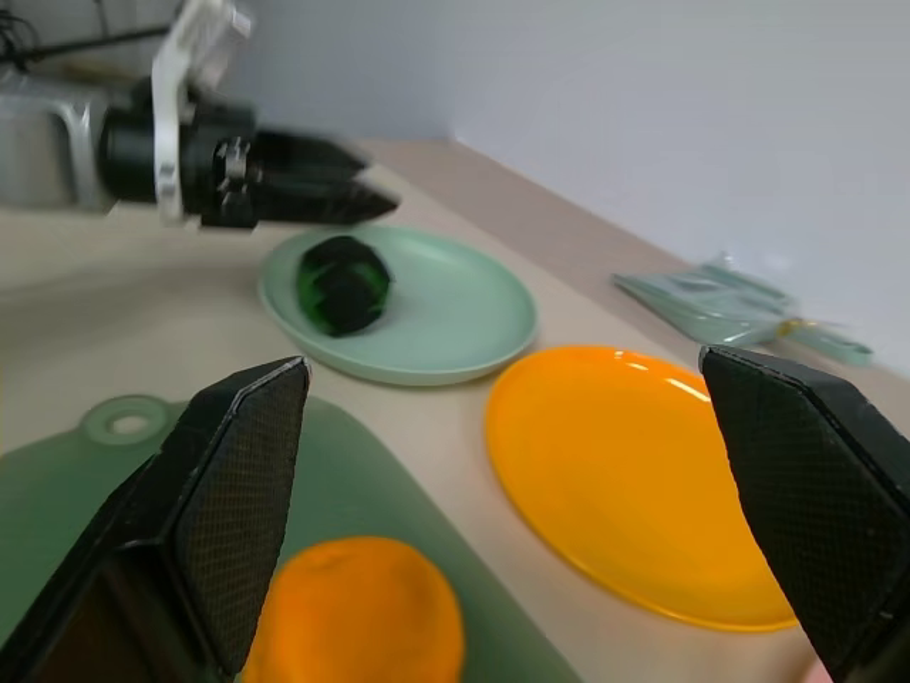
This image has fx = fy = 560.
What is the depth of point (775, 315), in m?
0.548
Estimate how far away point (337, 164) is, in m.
0.337
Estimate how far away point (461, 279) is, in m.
0.493
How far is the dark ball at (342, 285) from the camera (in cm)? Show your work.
Actual size ≈ 6.6 cm
Endpoints: (313, 246), (371, 324)
Size in the image = √((371 − 313)² + (324 − 246)²) = 97 px
Distance from the camera = focal length × actual size ÷ size in the image = 560 × 6.6 ÷ 97 = 38.1 cm
